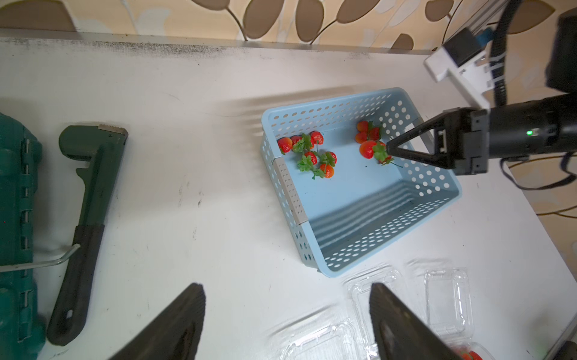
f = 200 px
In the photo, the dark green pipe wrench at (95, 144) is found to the left of the gripper.
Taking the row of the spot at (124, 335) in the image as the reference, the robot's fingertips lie above it.
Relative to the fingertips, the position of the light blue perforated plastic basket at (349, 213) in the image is higher.
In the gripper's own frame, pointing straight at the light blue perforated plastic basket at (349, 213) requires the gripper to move down.
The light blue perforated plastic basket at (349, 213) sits 27.4 centimeters from the gripper's fingertips.
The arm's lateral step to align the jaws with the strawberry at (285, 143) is 0.3 centimeters left.
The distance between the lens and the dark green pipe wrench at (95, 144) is 24.7 centimeters.
